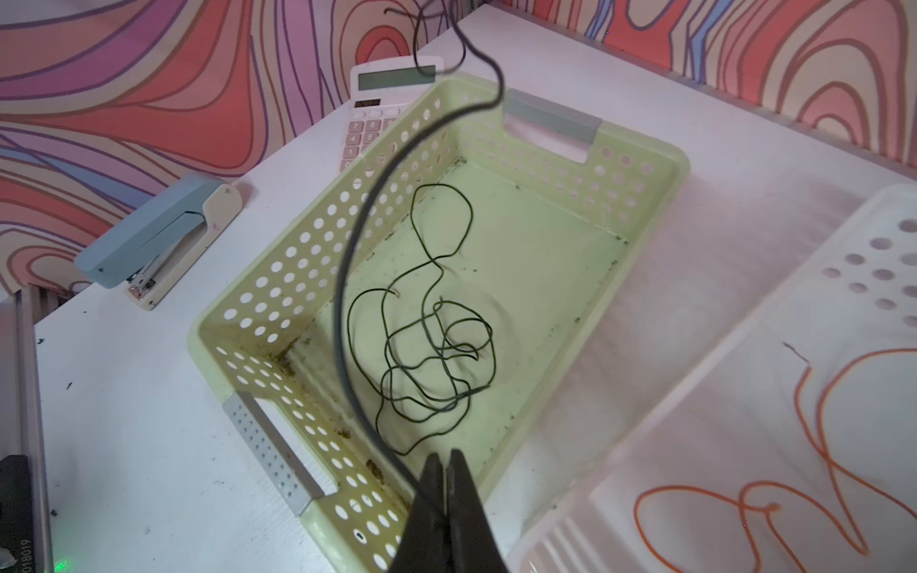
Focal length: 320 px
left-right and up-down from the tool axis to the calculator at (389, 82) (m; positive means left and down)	0.055, -0.118
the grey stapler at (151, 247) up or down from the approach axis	down
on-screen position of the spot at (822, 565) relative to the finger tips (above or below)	below
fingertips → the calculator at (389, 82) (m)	0.405
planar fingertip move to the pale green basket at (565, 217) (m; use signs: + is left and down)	-0.119, -0.006
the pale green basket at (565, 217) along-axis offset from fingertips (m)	0.228
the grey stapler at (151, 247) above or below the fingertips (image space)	above
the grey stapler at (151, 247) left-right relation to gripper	left
